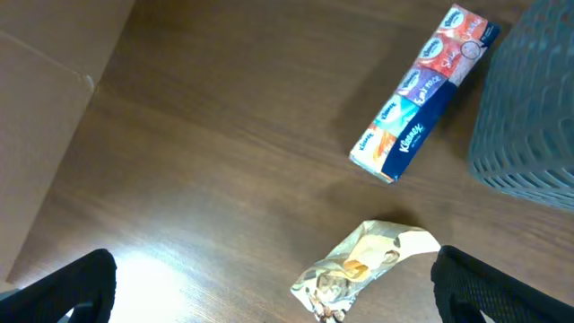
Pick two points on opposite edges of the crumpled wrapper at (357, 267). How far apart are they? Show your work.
Actual span ≈ 17.5 cm
Edges: (305, 307), (413, 226)
Span in pixels = √((413 − 305)² + (307 − 226)²) = 135 px
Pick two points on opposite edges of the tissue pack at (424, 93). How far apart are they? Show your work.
Actual span ≈ 6.8 cm
Edges: (403, 78), (444, 107)
Span in pixels = √((444 − 403)² + (107 − 78)²) = 50 px
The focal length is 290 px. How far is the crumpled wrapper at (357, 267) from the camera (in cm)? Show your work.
Depth = focal length × actual span ÷ span in pixels = 290 × 17.5 ÷ 135 = 37.6 cm
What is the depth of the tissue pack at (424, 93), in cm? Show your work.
Depth = focal length × actual span ÷ span in pixels = 290 × 6.8 ÷ 50 = 39.4 cm
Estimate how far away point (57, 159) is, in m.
0.539
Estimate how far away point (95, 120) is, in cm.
54.8
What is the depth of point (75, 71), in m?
0.522
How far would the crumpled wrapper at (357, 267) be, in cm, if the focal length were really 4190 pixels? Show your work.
Depth = focal length × actual span ÷ span in pixels = 4190 × 17.5 ÷ 135 = 543.1 cm
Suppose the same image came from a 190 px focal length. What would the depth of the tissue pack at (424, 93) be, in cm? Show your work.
Depth = focal length × actual span ÷ span in pixels = 190 × 6.8 ÷ 50 = 25.8 cm
